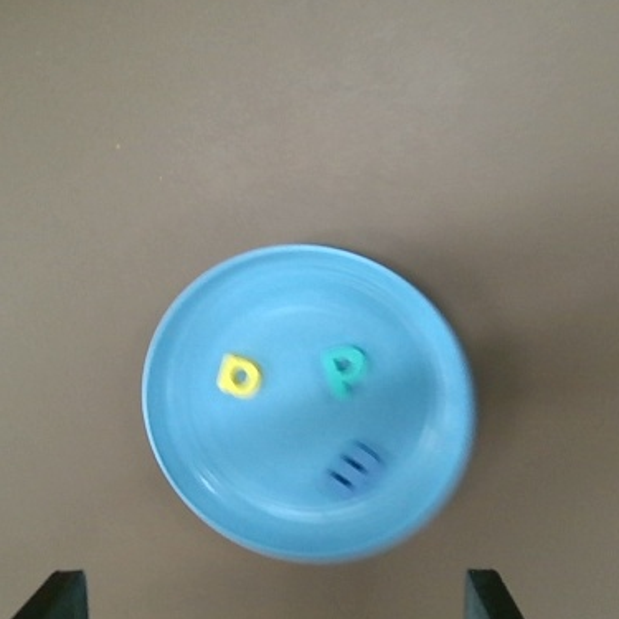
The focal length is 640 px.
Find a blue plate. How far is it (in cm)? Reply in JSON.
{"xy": [307, 388], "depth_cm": 39.4}
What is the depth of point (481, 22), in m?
0.343
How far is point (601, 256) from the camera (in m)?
0.365
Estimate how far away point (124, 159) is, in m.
0.380
